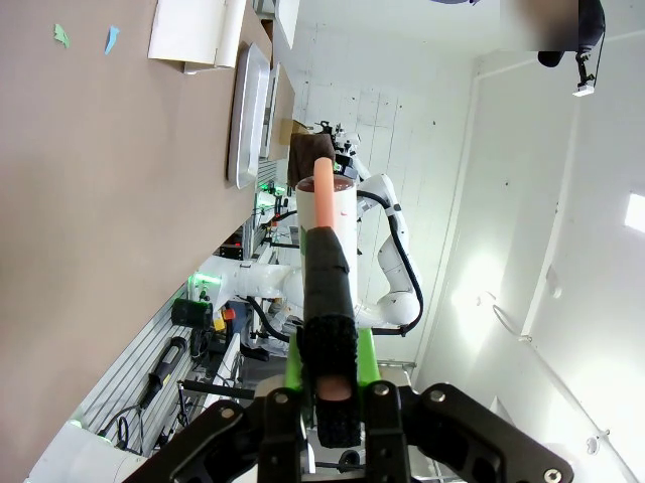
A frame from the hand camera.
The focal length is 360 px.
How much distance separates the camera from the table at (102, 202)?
31.9 cm
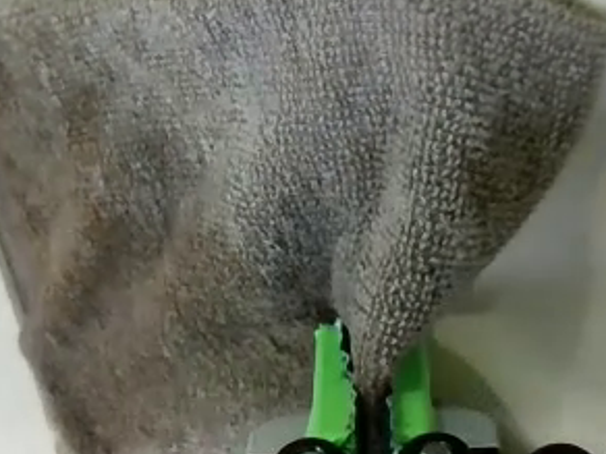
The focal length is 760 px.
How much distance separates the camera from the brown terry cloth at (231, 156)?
14.5 cm
